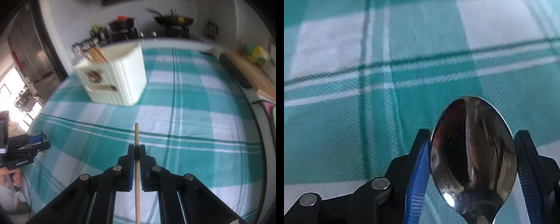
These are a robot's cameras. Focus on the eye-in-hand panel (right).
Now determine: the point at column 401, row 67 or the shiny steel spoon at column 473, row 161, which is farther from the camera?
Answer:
point at column 401, row 67
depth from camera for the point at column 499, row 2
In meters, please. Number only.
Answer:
0.236
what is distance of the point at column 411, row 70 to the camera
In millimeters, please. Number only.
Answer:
207
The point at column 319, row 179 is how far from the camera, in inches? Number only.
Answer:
6.8
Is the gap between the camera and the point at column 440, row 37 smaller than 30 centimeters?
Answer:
Yes
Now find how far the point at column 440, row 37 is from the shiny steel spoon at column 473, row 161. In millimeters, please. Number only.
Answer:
149
